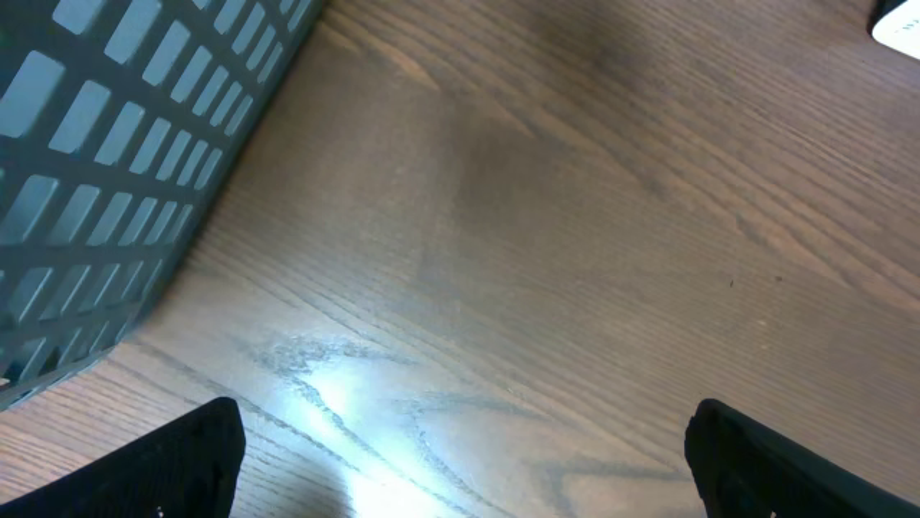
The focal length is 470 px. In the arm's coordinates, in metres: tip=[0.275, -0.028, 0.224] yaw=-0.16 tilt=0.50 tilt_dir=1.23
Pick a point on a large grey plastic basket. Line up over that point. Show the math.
Large grey plastic basket: pixel (138, 78)
Going straight down, the gripper lands at: (427, 318)
Offset right in the image: about -0.116 m
Offset up in the image: about 0.105 m
Image right, in the arm's axes = (cos(yaw), sin(yaw)) = (cos(-0.16), sin(-0.16)) = (0.987, -0.159)
Image up, in the arm's axes = (-sin(yaw), cos(yaw)) = (0.159, 0.987)
Move = offset right * image right + offset up * image up = -0.116 * (0.987, -0.159) + 0.105 * (0.159, 0.987) = (-0.098, 0.122) m
Goal = tip + move = (0.275, -0.028) + (-0.098, 0.122) = (0.177, 0.094) m
Distance to move = sqrt((-0.098)^2 + 0.122^2) = 0.156 m
Already lined up (within 0.02 m)? 0.156 >= 0.02, so no
